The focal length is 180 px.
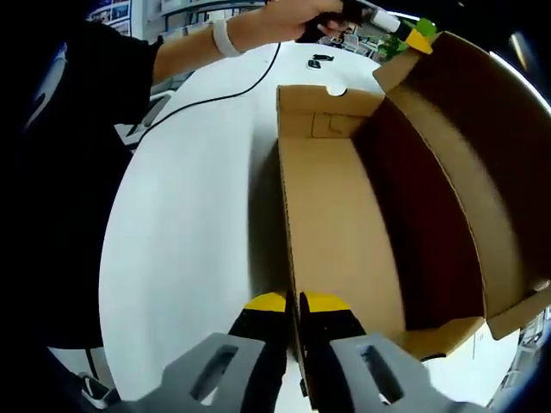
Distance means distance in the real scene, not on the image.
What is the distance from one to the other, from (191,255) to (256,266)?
7.0 cm

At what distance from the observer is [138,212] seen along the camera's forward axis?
176 millimetres

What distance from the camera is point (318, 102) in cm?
19.8

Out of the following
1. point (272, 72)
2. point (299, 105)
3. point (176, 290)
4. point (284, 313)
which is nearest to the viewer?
point (284, 313)

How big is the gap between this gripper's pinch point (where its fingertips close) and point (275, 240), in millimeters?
69

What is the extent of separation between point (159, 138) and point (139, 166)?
2.66 inches

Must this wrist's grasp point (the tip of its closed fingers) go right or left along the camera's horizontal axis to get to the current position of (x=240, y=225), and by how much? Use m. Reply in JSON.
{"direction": "left", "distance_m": 0.061}

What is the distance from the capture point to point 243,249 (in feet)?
0.584

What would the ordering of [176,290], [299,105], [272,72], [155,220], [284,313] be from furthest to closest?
[272,72] → [299,105] → [155,220] → [176,290] → [284,313]

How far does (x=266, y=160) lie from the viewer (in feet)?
0.790

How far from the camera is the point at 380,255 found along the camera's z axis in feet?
0.571

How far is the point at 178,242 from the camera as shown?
170 mm

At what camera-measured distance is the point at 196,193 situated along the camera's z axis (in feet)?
0.664

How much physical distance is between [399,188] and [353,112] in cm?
11.6

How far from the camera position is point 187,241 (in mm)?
172

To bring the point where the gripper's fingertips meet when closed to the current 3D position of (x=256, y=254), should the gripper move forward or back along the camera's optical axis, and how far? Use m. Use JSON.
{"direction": "forward", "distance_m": 0.050}

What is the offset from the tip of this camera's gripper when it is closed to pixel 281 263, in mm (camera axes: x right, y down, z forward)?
(-17, -1, 49)

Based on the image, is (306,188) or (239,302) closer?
(239,302)

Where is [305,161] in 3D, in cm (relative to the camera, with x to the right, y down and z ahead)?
(2.3, -6.2, 22.8)

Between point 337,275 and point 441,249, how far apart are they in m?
0.115

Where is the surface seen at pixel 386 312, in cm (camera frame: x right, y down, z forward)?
(10.2, 10.7, 14.5)

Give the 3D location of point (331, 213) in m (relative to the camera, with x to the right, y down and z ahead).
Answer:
(0.049, 0.005, 0.195)

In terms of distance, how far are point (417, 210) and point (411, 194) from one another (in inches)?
0.85

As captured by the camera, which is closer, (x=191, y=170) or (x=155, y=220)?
(x=155, y=220)

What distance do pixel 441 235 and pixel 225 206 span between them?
0.237 m

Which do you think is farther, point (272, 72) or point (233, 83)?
point (272, 72)

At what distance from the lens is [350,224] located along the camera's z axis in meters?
0.190
